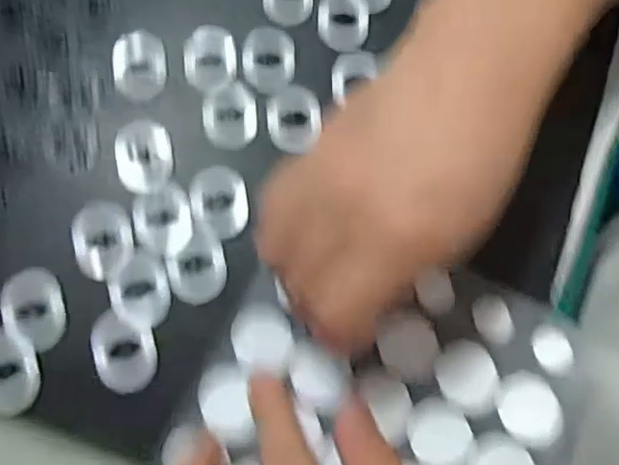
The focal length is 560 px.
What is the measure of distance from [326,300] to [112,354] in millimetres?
117

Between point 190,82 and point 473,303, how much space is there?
0.186 metres

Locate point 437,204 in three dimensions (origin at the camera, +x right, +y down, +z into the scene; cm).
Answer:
(4.5, -1.0, 19.7)

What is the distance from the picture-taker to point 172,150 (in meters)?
0.289

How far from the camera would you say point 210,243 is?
28.1cm

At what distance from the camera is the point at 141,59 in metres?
0.305

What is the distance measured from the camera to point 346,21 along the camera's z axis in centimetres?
31.7

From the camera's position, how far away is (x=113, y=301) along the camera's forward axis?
0.890ft

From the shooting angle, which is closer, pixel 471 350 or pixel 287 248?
pixel 287 248

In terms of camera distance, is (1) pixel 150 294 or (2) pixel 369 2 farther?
(2) pixel 369 2

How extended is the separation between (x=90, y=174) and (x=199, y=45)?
0.091m

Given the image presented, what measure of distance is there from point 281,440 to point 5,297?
14.7 cm

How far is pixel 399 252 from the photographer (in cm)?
19.8

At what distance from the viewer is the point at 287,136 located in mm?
297

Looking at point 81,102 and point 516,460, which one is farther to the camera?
point 81,102

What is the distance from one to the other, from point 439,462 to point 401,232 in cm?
12.2

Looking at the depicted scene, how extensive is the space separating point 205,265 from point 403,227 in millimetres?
119

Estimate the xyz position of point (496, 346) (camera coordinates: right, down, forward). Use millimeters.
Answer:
(90, 55, 271)

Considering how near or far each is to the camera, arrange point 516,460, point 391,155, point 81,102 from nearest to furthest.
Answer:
point 391,155 < point 516,460 < point 81,102

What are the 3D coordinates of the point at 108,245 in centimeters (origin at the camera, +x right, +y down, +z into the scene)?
(-9.9, 0.6, 27.8)

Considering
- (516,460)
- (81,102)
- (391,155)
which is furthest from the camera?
(81,102)

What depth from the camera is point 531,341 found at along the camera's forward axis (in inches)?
10.71

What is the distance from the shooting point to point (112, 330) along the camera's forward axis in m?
0.267
